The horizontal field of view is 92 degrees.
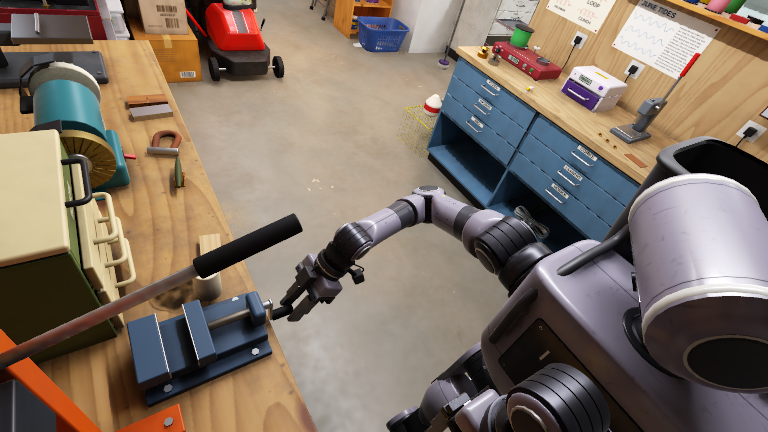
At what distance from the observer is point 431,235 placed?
235.1cm

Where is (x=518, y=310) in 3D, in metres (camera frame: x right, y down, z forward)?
(0.203, 0.143, 0.561)

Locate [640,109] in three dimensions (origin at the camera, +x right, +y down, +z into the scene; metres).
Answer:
(1.231, -0.511, 1.783)

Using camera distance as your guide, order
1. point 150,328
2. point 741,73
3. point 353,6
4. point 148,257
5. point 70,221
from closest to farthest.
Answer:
point 70,221, point 150,328, point 148,257, point 741,73, point 353,6

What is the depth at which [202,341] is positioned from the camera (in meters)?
0.66

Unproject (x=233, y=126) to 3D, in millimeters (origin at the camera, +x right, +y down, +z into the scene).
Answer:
(-1097, -652, 2707)

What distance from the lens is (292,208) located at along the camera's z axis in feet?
7.40

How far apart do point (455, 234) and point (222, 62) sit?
3.02 m

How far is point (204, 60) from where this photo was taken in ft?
10.82

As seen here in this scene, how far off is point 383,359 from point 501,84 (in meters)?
1.62

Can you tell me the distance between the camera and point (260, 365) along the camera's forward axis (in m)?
0.72

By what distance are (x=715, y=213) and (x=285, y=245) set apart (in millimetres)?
1885

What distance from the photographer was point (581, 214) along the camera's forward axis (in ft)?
6.34

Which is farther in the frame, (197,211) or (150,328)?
(197,211)

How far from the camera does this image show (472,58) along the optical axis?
225.5cm

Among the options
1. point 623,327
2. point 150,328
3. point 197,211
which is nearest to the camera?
point 623,327

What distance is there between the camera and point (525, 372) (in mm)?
593

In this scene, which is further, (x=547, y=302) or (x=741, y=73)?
(x=741, y=73)

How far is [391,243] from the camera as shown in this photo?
222.7 centimetres

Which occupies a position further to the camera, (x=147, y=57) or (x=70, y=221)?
(x=147, y=57)

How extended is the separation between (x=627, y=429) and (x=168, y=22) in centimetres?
338.7

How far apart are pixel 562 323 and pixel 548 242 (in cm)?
201.4

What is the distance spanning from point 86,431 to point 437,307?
5.387 feet
